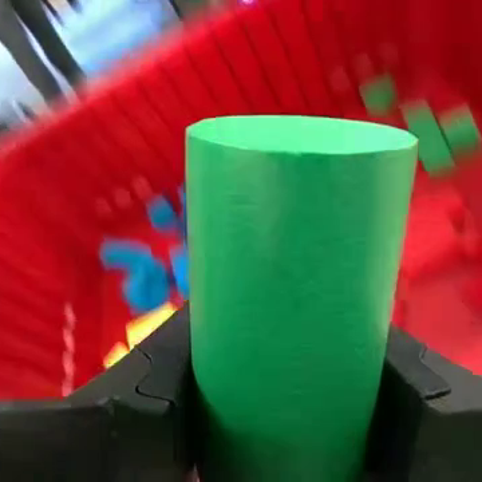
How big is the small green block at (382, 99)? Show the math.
Actual span ≈ 4.1 cm
Opposite edges: (373, 81), (388, 112)
Apparent span = √((388 - 373)² + (112 - 81)²) = 34 px
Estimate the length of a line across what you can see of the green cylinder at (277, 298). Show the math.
Actual span ≈ 3.0 cm
Opposite edges: (190, 298), (392, 298)
Apparent span = 392 - 190 = 202 px
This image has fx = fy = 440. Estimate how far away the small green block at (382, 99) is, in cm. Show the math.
Distance = focal length × actual span / apparent span = 440 × 4.1 / 34 = 53.1 cm
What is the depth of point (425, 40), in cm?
48.0
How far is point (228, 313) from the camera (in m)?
0.06
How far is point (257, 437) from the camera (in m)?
0.07
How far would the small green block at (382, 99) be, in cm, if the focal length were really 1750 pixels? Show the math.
Distance = focal length × actual span / apparent span = 1750 × 4.1 / 34 = 211.0 cm
